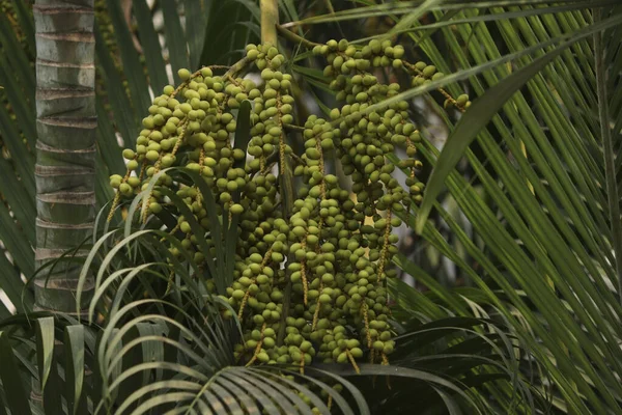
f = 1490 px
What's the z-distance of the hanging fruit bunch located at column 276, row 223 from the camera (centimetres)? ~254.4 cm
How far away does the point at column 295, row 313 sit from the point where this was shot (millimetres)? ~2583 mm
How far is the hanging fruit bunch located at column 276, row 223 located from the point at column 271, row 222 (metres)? ~0.064 m
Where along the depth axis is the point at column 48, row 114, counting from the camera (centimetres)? ~297.0 cm
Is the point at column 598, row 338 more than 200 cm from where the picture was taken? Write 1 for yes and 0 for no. 1
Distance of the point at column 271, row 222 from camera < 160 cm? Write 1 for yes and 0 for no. 0
